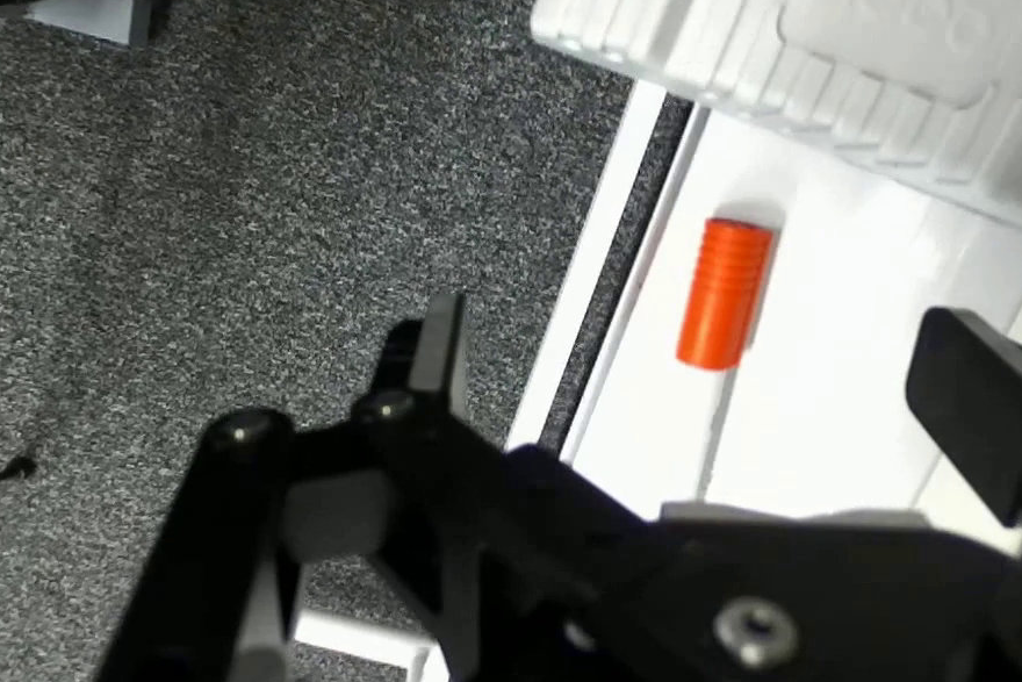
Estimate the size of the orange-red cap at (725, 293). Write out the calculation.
Physical size ≈ 4.3 cm
Edges: (707, 369), (742, 223)
Size in pixels = sqrt((742 - 707)^2 + (369 - 223)^2) = 150 px
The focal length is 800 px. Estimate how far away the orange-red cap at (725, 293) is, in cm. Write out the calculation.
Depth = focal length * physical size / size in pixels = 800 * 4.3 / 150 = 22.9 cm
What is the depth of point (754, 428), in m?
0.24
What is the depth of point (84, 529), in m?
1.03
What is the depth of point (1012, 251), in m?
0.20
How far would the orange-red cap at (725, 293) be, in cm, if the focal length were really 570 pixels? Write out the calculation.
Depth = focal length * physical size / size in pixels = 570 * 4.3 / 150 = 16.3 cm
